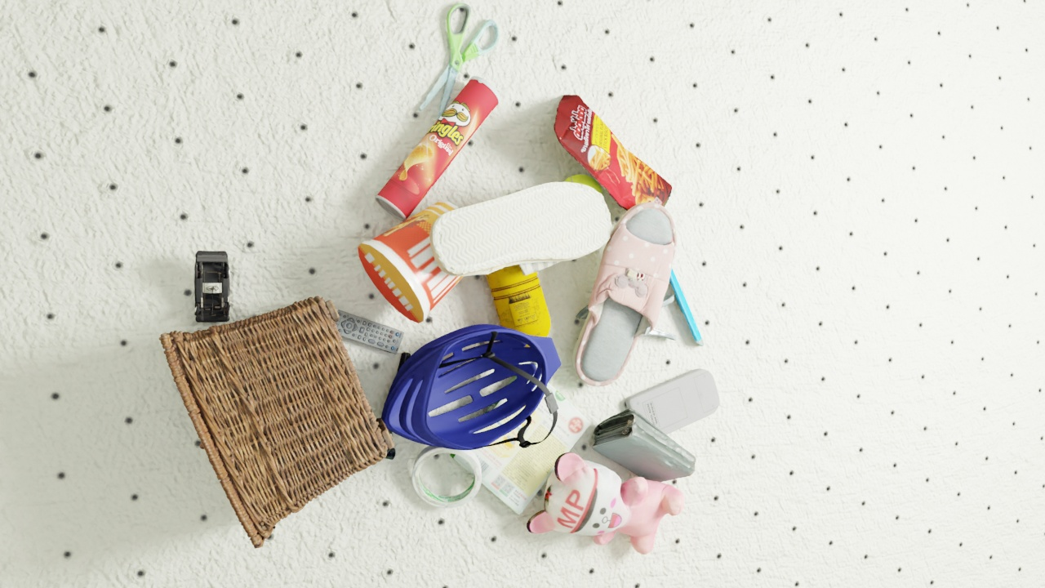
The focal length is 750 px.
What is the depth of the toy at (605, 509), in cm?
106.8
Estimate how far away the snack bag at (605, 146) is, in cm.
107.2
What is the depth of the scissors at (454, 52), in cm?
102.9
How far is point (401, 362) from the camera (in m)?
0.99
